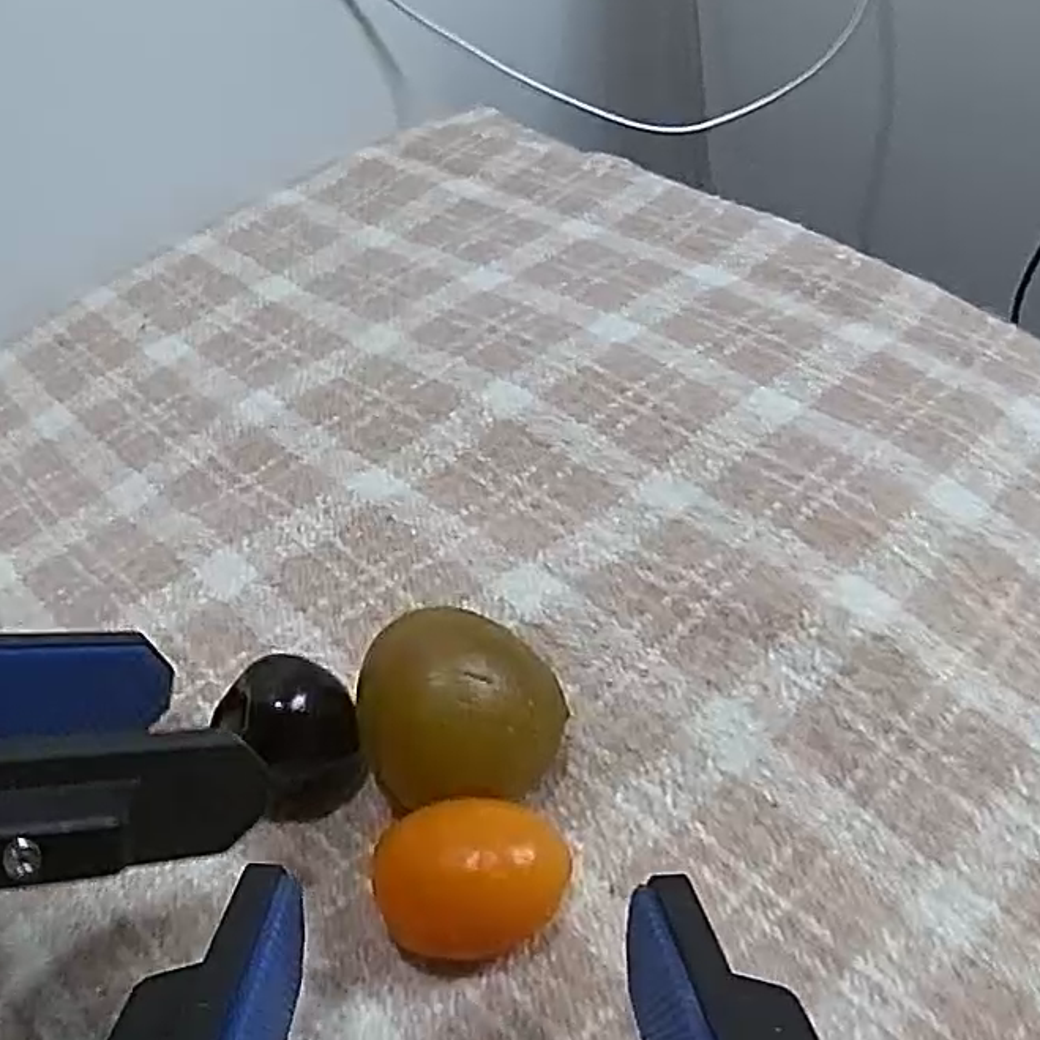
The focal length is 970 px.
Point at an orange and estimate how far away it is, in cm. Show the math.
Position in the image: (469, 882)
Edges: (371, 880), (568, 880)
Size in the image = 568 - 371 = 197 px
True size ≈ 2.9 cm
Distance = focal length · true size / size in the image = 970 · 2.9 / 197 = 14.3 cm
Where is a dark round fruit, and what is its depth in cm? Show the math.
Position in the image: (286, 704)
Edges: (252, 662), (342, 806)
Size in the image = √((342 - 252)² + (806 - 662)²) = 170 px
True size ≈ 2.9 cm
Distance = focal length · true size / size in the image = 970 · 2.9 / 170 = 16.5 cm
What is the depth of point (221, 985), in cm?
9.1
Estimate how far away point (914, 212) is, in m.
0.396
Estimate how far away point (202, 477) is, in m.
0.226
